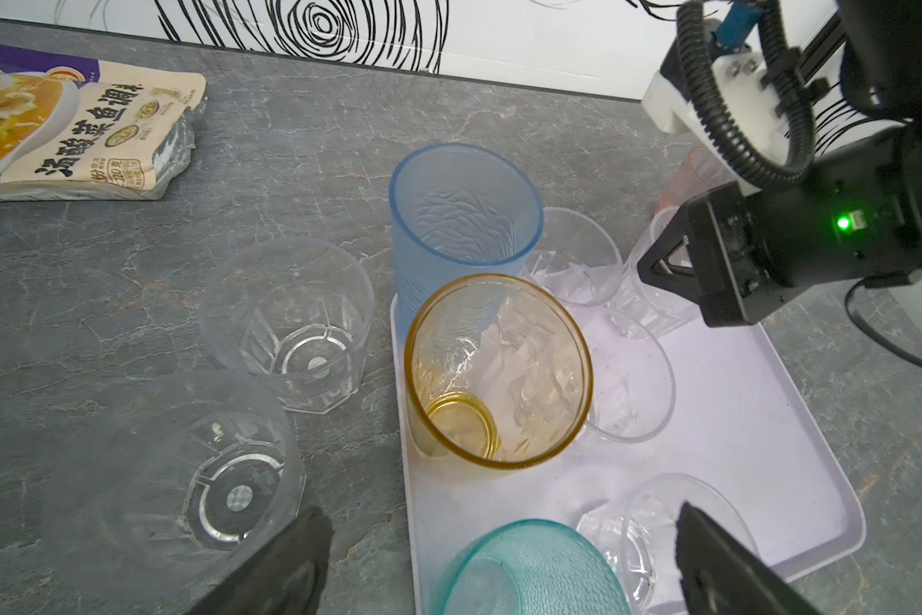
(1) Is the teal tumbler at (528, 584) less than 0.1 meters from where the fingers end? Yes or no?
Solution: Yes
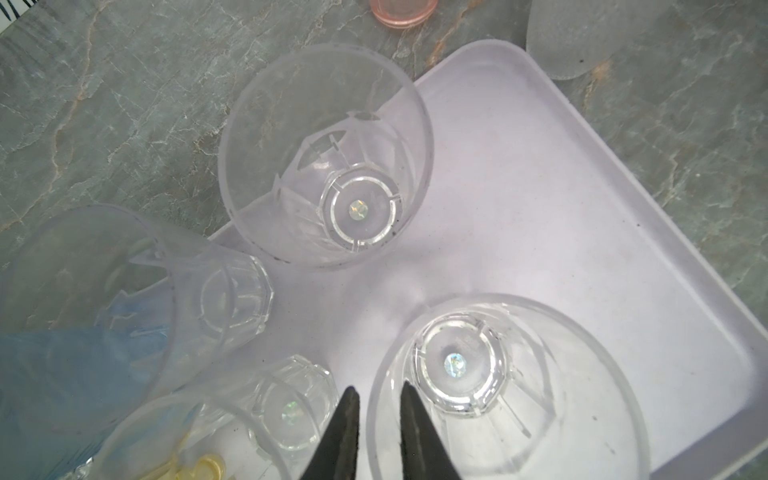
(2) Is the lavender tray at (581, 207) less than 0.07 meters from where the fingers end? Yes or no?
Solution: No
